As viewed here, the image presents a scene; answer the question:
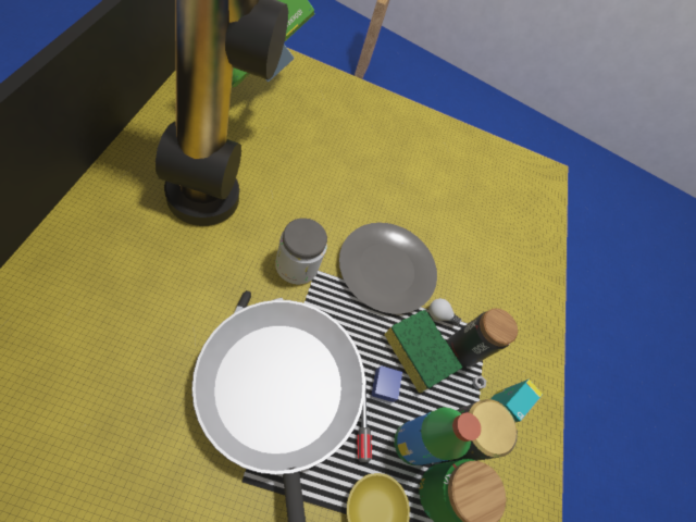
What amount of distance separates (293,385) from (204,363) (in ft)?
0.435

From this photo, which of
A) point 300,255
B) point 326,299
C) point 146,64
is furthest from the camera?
point 146,64

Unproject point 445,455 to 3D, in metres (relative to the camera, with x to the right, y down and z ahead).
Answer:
(0.119, 0.238, 0.522)

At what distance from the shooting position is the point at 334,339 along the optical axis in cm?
66.8

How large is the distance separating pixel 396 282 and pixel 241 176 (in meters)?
0.351

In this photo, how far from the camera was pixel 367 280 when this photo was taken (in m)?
0.758

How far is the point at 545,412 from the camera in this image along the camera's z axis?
0.724 m

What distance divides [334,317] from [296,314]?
0.073 metres

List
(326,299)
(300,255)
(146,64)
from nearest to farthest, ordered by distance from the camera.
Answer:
(300,255), (326,299), (146,64)

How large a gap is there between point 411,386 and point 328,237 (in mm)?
299

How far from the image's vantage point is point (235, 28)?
1.686 ft

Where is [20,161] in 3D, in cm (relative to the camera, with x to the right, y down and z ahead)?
(-44.8, -13.6, 58.1)

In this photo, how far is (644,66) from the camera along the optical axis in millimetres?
2270

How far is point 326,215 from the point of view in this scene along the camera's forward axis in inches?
31.88

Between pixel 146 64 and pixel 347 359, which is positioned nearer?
pixel 347 359

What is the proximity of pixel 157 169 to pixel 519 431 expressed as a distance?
0.708 meters

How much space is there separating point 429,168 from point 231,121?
1.409 feet

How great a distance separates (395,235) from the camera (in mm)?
811

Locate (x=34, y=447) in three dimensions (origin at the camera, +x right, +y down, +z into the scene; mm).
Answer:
(-392, 233, 532)

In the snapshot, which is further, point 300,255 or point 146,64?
point 146,64

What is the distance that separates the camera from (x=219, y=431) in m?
0.569

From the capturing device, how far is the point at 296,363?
25.83 inches
